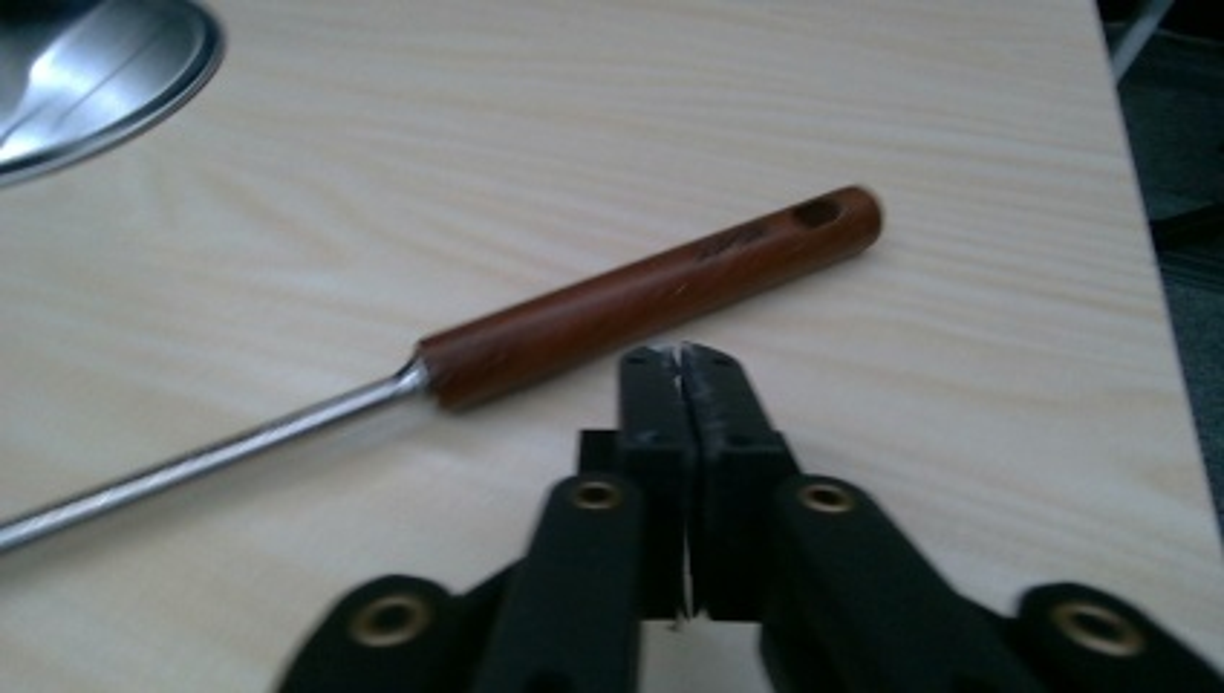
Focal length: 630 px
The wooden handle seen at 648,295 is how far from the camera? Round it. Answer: It's roughly 0.15 meters from the lens.
